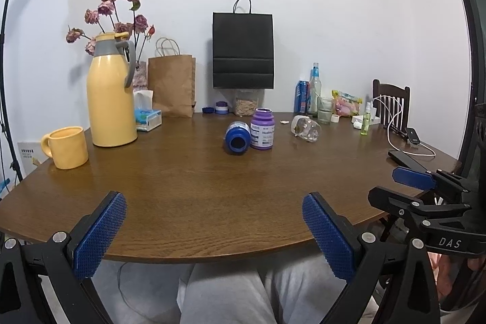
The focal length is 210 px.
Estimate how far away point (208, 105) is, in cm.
97.2
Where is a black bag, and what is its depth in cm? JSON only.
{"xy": [242, 36], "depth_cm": 77.3}
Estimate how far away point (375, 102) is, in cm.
93.3
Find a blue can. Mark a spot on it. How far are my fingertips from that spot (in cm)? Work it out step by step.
Where the fingertips would meet: pixel (213, 186), depth ~ 13.1 cm
Blue can: pixel (238, 132), depth ~ 48.3 cm
Ahead = object depth - fingertip depth = 48.3 - 13.1 = 35.2 cm
Right of the fingertips ~ 5.8 cm
Down from the fingertips ~ -3.4 cm
Total distance = sqrt(ahead**2 + right**2 + down**2) = sqrt(35.2**2 + 5.8**2 + (-3.4)**2) = 35.8 cm
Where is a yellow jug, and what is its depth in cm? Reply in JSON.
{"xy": [110, 99], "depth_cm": 48.5}
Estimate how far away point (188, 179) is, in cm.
38.2
